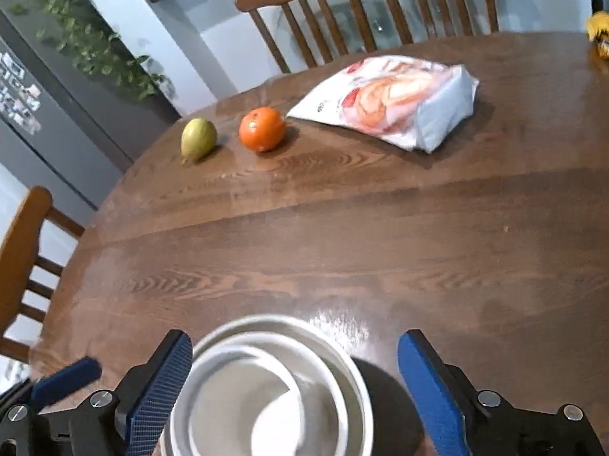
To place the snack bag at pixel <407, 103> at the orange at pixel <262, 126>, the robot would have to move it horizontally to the left in the image.
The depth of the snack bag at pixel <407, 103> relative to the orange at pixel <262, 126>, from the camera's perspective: closer.
